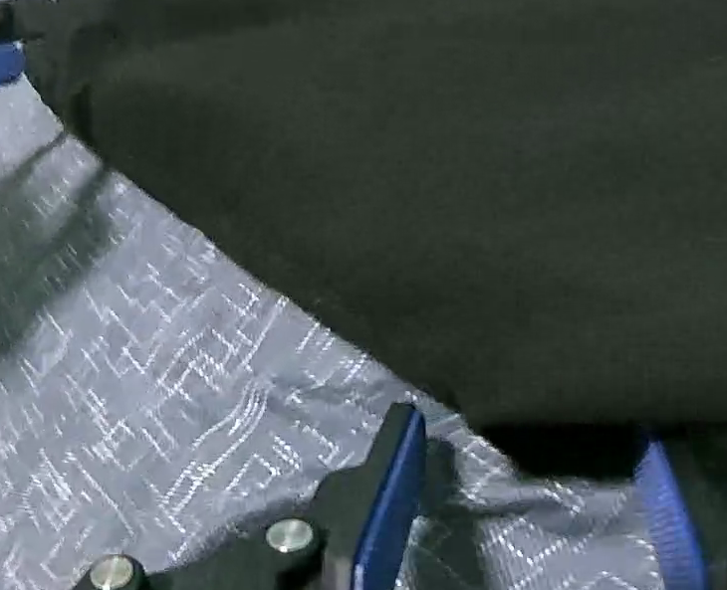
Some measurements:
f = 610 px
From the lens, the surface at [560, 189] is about 5 in away.
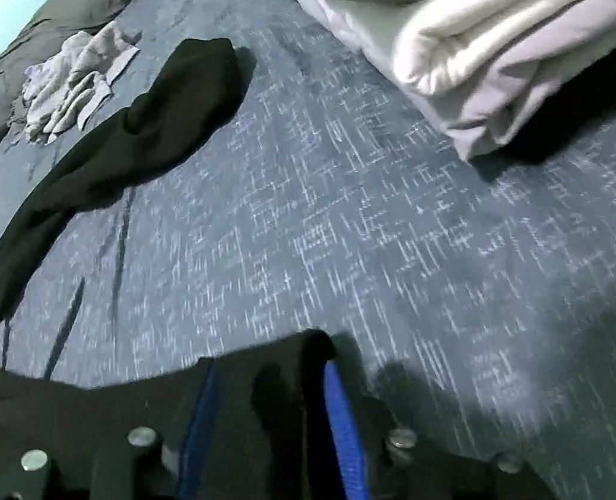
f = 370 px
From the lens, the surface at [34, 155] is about 22 in away.
